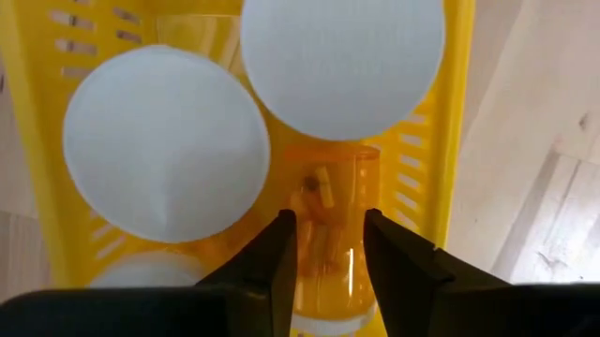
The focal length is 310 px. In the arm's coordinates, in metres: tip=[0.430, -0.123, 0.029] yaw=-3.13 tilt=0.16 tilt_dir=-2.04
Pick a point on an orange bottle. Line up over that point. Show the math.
Orange bottle: pixel (330, 200)
Going straight down, the gripper lands at: (334, 221)
Gap right in the picture: about -0.002 m
Gap up in the picture: about 0.009 m
Picture right, in the arm's axes = (cos(yaw), sin(yaw)) = (cos(-3.13), sin(-3.13)) = (-1.000, -0.012)
Picture up, in the arm's axes = (-sin(yaw), cos(yaw)) = (0.012, -1.000)
Move = gap right * picture right + gap up * picture up = -0.002 * (-1.000, -0.012) + 0.009 * (0.012, -1.000) = (0.002, -0.009) m
Target = tip + move = (0.430, -0.123) + (0.002, -0.009) = (0.432, -0.132) m
Distance to move = sqrt(0.002^2 + (-0.009)^2) = 0.009 m
Lined up already (within 0.02 m)? 0.009 < 0.02, so yes
